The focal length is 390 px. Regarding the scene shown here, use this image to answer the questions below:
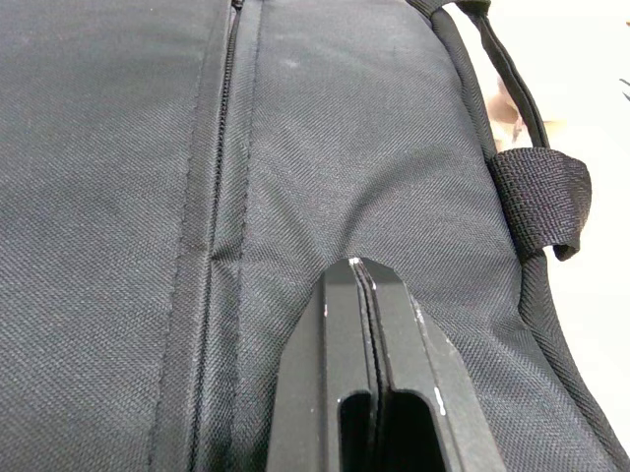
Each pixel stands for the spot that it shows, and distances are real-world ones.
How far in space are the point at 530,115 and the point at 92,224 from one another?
158 mm

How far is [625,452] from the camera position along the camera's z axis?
0.085 metres

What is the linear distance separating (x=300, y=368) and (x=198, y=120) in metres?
0.084

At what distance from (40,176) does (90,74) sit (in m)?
0.046

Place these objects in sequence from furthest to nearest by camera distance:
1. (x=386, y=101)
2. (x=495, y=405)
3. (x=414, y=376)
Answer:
(x=386, y=101) > (x=495, y=405) > (x=414, y=376)

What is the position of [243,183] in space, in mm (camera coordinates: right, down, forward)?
(-19, -14, 106)

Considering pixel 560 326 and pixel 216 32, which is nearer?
pixel 560 326

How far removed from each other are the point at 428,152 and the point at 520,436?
0.084 m

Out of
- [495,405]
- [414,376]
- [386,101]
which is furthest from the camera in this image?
[386,101]

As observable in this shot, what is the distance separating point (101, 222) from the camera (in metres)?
0.095

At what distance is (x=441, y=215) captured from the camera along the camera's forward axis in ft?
0.388

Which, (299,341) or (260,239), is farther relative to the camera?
(260,239)

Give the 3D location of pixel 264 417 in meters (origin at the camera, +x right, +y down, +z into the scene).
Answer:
(-0.010, 0.035, 0.075)

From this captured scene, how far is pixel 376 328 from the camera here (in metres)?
0.068

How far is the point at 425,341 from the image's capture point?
0.217ft

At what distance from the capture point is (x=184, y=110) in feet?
0.390

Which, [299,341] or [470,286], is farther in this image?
[470,286]

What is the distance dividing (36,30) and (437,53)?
156 millimetres

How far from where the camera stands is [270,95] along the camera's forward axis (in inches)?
5.01

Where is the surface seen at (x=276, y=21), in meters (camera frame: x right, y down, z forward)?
(-0.015, -0.087, 0.157)

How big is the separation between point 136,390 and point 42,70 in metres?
0.113

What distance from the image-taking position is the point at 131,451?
69mm

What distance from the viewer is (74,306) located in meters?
0.083
